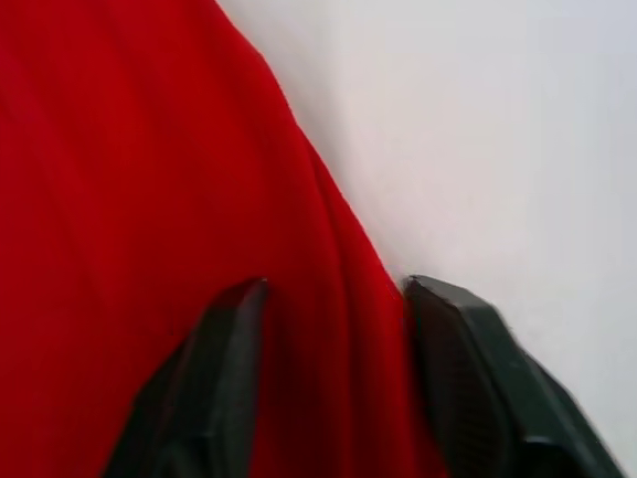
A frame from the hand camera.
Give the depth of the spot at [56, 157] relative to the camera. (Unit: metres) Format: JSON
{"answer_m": 0.099}
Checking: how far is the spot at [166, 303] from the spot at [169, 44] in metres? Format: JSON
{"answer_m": 0.062}
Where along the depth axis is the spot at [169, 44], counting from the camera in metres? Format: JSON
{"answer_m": 0.103}
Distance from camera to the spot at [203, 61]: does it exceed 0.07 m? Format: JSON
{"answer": true}
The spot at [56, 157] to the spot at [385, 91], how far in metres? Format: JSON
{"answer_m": 0.080}
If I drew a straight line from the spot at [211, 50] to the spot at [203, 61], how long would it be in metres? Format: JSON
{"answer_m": 0.003}
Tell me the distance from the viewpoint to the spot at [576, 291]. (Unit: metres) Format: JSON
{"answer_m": 0.097}
